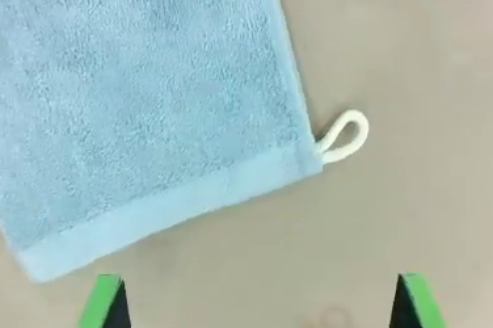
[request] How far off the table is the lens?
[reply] approximately 22.7 cm
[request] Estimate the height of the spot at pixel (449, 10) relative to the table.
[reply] approximately 0.0 cm
